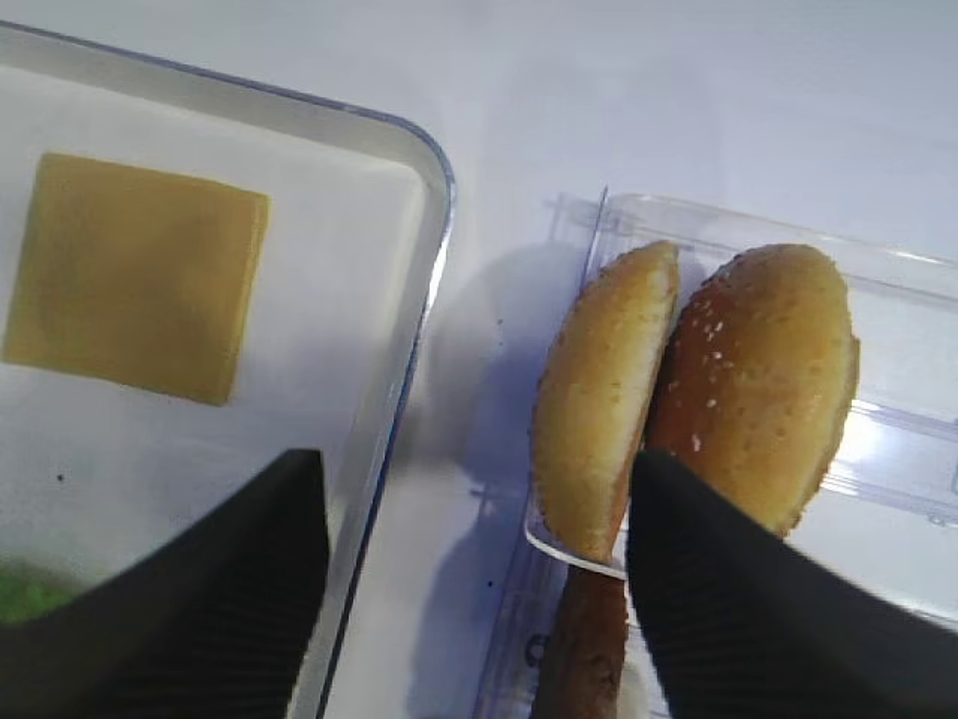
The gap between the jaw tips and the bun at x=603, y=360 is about 6.9cm.
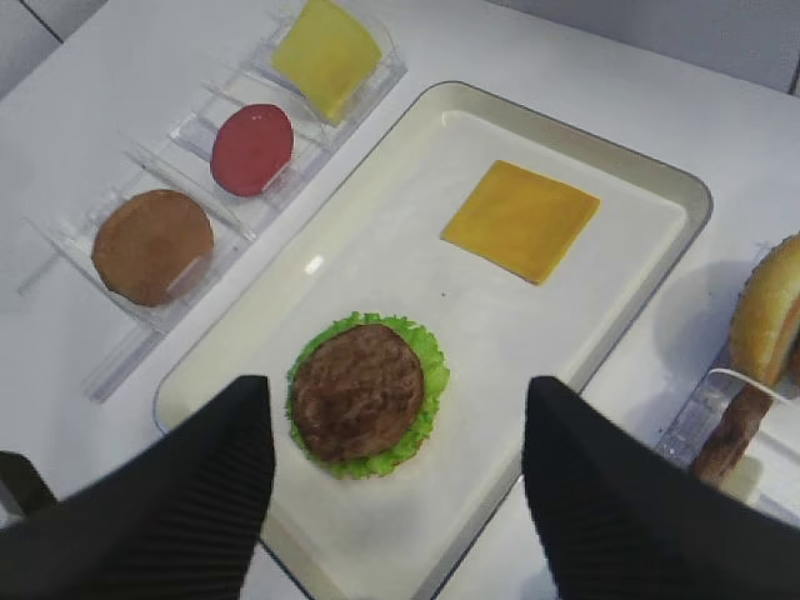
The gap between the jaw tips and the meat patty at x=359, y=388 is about 28.1cm.
